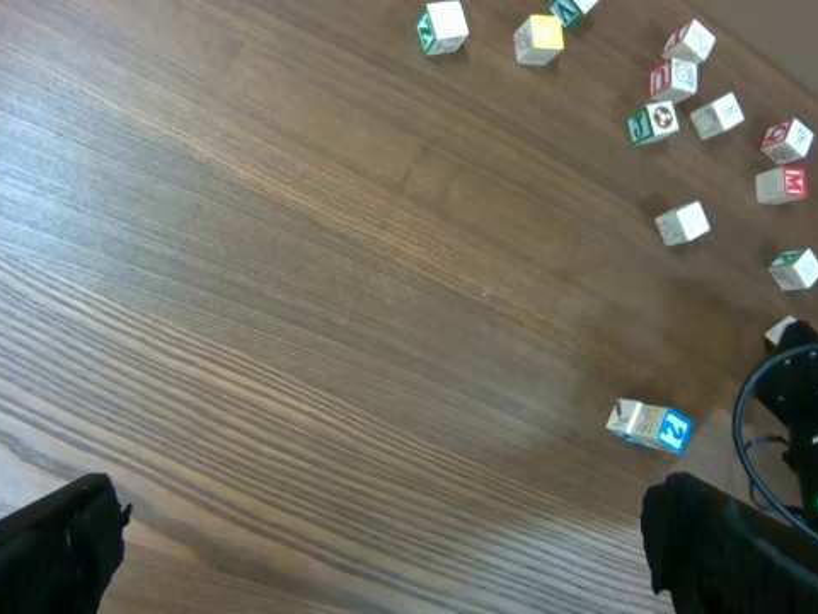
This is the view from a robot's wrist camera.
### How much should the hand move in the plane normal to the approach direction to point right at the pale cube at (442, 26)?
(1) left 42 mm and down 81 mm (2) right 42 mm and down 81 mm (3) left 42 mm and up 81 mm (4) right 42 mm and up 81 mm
4

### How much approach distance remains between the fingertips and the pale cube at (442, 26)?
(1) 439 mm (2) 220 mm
1

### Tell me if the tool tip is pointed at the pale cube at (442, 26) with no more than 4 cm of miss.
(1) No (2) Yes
1

